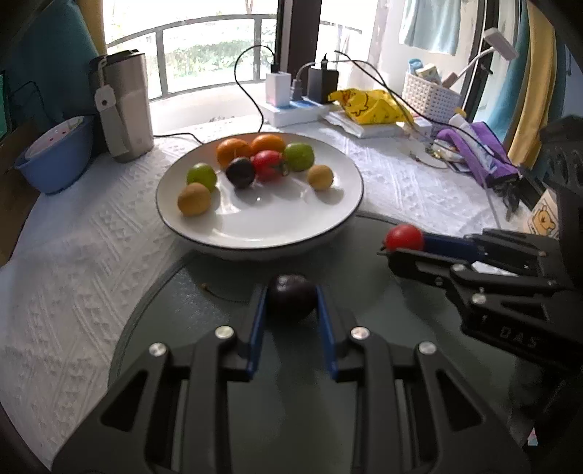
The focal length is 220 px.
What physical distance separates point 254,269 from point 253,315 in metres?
0.06

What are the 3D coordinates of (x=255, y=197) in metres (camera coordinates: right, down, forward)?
(-0.030, -0.034, 0.195)

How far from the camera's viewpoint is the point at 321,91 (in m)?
0.32

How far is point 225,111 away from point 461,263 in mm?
1794

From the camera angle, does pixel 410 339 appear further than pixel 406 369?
Yes

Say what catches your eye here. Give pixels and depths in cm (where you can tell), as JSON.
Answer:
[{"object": "dark glass mat", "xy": [203, 328]}, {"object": "white plate", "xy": [284, 233], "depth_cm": 16.8}, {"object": "dark plum", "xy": [292, 297], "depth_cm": 11.0}]

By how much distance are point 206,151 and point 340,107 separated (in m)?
0.26

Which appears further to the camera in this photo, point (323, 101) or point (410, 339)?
point (323, 101)

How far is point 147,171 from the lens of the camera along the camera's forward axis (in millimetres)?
232

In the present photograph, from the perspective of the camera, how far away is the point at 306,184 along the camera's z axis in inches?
8.24

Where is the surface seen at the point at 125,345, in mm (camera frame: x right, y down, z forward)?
(-108, 73, 104)

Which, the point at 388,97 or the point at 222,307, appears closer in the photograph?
the point at 222,307

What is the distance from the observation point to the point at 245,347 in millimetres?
73

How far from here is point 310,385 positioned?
104 millimetres

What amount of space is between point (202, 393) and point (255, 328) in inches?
1.48

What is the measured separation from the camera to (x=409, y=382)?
6.0 centimetres

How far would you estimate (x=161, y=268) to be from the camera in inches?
5.82

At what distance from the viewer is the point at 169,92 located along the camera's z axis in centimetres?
131.3
